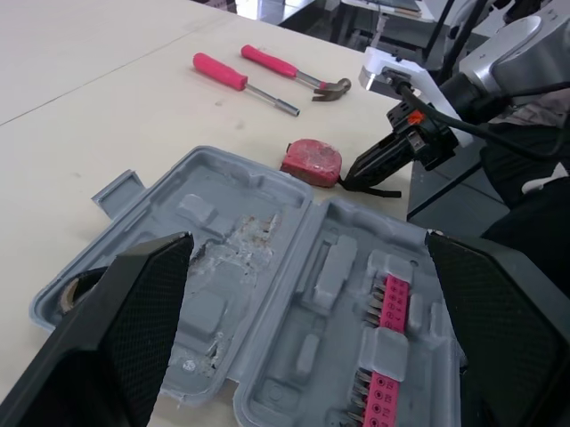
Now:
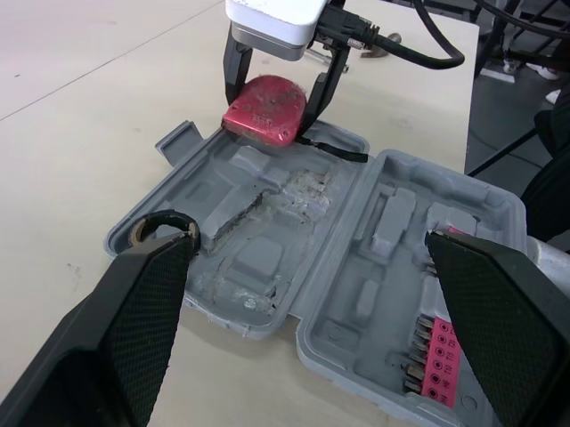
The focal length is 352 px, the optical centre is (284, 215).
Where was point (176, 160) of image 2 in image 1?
[115, 212]
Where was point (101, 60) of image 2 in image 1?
[42, 98]
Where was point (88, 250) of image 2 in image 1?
[13, 313]
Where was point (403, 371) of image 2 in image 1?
out of view
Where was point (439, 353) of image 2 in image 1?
[376, 410]
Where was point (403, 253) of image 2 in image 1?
[344, 302]
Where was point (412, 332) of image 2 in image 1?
[351, 387]
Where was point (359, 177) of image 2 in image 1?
[303, 225]
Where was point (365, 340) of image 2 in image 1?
[305, 398]
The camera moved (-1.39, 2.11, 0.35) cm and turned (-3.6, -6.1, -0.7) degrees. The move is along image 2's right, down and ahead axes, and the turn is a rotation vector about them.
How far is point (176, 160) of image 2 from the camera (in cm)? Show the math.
Match in image 1: (115, 212)
Lens distortion: small
With the camera's turn undone = (115, 212) rotated by (3.6, 6.1, 0.7) degrees = (159, 189)
Disparity in y = 189 - 160 = 29 px
Pixels from centre = 189 - 215 = -26 px
Depth = (focal length * move down - pixels from centre * move ahead) / disparity = (352 * 2.11 - (-26) * 0.35) / 29 = (742.72 - (-9.1)) / 29 = 751.82 / 29 = 25.9 cm
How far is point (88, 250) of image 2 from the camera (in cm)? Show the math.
Match in image 1: (13, 313)
Lens distortion: small
With the camera's turn undone = (13, 313) rotated by (3.6, 6.1, 0.7) degrees = (71, 281)
Disparity in y = 281 - 250 = 31 px
Pixels from centre = 281 - 215 = 66 px
Depth = (focal length * move down - pixels from centre * move ahead) / disparity = (352 * 2.11 - 66 * 0.35) / 31 = (742.72 - 23.1) / 31 = 719.62 / 31 = 23.2 cm
